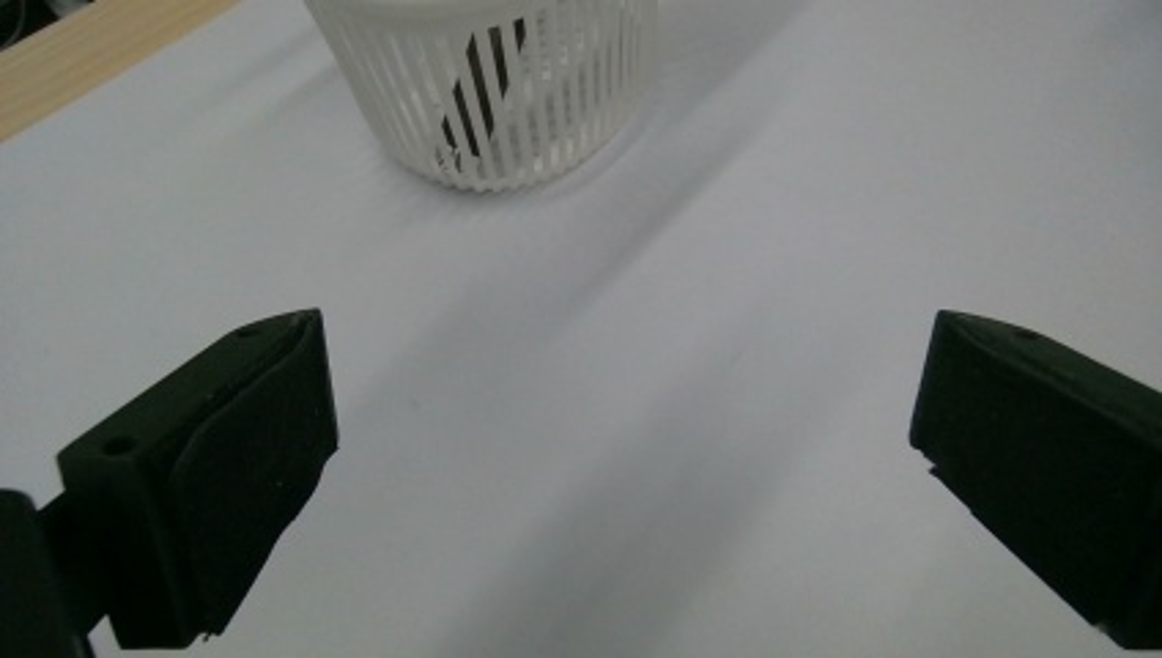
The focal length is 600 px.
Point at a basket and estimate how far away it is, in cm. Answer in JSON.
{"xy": [491, 86], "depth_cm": 18.7}
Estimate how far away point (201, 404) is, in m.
0.06
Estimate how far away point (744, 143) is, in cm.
24.4
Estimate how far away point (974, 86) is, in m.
0.26
